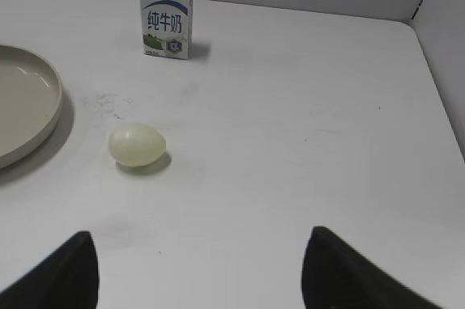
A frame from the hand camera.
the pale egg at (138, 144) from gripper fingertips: 267 millimetres
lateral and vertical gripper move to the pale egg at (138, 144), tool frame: 57 millimetres left and 51 millimetres down
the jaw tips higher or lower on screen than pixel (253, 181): lower
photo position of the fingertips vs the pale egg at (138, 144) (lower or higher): lower
